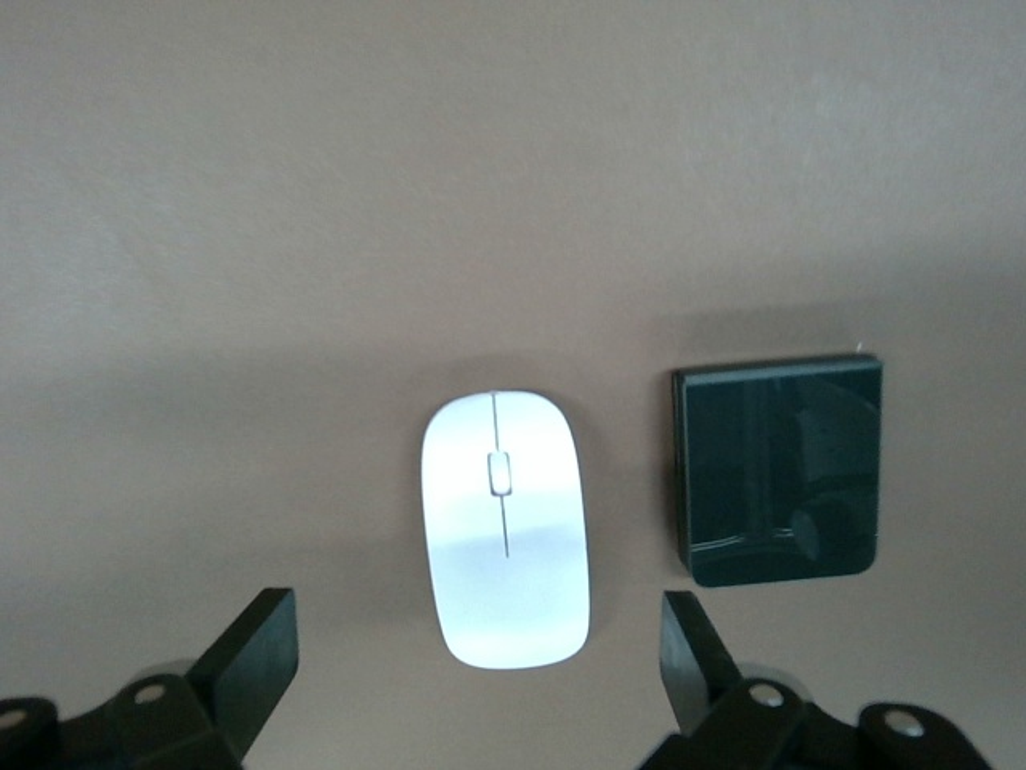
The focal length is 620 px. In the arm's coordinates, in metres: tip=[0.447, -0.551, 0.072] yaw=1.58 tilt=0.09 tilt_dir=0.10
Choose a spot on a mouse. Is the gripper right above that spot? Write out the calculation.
Mouse: at (502, 530)
Spot straight below the gripper: (487, 538)
Error right in the picture ≈ 0.005 m
Error up in the picture ≈ 0.003 m
Picture right, in the arm's axes = (cos(yaw), sin(yaw)) = (cos(1.58), sin(1.58)) = (-0.009, 1.000)
Picture up, in the arm's axes = (-sin(yaw), cos(yaw)) = (-1.000, -0.009)
Move = error right × picture right + error up × picture up = 0.005 × (-0.009, 1.000) + 0.003 × (-1.000, -0.009) = (-0.003, 0.005) m
New position = tip + move = (0.447, -0.551) + (-0.003, 0.005) = (0.444, -0.546) m
Distance to move = √((-0.003)² + 0.005²) = 0.006 m
Lined up (within 0.02 m)? 0.006 < 0.02, so yes
